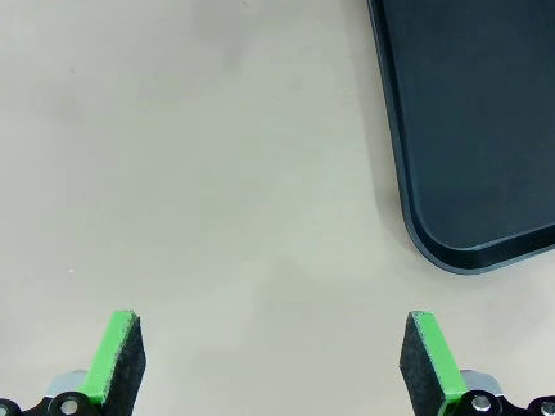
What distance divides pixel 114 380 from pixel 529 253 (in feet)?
1.025

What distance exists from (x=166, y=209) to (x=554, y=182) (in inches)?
11.36

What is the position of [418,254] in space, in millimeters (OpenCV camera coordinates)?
(99, 33, 316)

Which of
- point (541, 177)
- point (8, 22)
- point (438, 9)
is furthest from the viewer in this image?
point (541, 177)

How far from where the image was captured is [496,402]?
0.086m

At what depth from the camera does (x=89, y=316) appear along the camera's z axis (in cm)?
29.4

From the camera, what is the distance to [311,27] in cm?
27.9

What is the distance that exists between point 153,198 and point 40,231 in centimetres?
8.2

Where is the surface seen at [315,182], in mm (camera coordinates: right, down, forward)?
(24, -16, 297)

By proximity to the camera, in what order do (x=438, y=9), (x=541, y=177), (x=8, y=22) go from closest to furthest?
1. (x=8, y=22)
2. (x=438, y=9)
3. (x=541, y=177)

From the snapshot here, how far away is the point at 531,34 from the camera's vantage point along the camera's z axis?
294 millimetres

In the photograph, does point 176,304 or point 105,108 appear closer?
point 105,108

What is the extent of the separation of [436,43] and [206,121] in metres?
0.162

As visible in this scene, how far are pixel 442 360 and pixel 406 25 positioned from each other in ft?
0.792

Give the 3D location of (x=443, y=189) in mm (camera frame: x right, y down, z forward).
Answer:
(114, -12, 305)

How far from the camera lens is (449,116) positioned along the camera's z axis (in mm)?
297

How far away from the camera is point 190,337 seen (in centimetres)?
30.5

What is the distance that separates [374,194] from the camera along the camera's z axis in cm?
30.4

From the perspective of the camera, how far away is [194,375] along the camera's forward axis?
311mm

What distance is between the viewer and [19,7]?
0.251 meters

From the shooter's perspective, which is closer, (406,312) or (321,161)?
(321,161)

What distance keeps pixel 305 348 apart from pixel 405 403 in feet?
0.336

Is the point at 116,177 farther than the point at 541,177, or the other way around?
the point at 541,177
